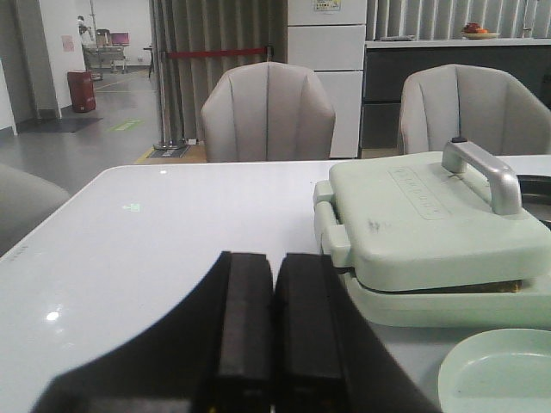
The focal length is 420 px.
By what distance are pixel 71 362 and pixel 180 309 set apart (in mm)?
353

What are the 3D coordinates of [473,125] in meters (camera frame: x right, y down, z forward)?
(0.630, -0.199, 1.362)

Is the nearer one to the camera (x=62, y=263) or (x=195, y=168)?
(x=62, y=263)

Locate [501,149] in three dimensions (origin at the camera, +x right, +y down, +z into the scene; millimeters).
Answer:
(712, -120, 1345)

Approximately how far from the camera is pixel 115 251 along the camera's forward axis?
560 mm

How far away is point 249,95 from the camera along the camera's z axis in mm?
1583

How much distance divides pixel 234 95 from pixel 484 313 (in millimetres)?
1330

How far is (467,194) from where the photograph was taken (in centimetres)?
42.9

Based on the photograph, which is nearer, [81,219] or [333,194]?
[333,194]

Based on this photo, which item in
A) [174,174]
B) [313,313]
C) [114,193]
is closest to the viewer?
[313,313]

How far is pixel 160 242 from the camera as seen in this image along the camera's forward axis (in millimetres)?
583

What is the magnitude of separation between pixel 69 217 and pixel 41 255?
123 mm

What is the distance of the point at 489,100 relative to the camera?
134.4cm

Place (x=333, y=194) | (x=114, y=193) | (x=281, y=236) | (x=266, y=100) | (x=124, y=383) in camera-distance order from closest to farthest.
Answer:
1. (x=124, y=383)
2. (x=333, y=194)
3. (x=281, y=236)
4. (x=114, y=193)
5. (x=266, y=100)

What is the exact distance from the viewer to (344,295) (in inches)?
3.77

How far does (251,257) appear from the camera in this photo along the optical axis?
112 millimetres

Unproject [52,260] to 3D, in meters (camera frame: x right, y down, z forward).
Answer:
(-0.284, 0.093, 0.541)

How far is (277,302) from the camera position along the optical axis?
98 mm

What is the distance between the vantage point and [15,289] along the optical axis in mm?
481

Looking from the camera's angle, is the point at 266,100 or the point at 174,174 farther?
the point at 266,100

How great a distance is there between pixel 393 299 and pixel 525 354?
0.395ft

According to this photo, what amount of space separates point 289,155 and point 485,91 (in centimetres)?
68.9

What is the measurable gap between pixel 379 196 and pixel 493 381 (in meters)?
0.195
